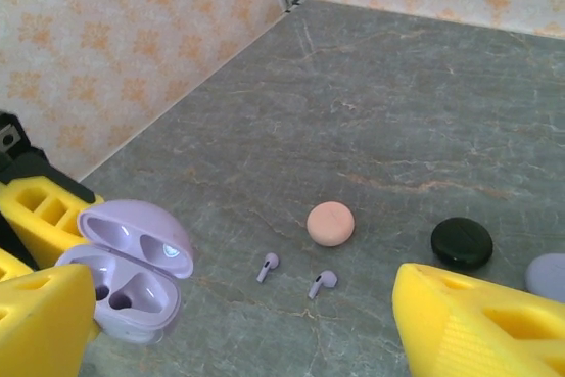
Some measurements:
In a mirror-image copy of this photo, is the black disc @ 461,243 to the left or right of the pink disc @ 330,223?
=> left
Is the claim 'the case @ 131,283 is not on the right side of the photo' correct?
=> yes
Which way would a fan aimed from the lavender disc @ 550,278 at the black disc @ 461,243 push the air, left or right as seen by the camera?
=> left
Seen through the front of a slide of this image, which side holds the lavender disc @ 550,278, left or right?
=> right
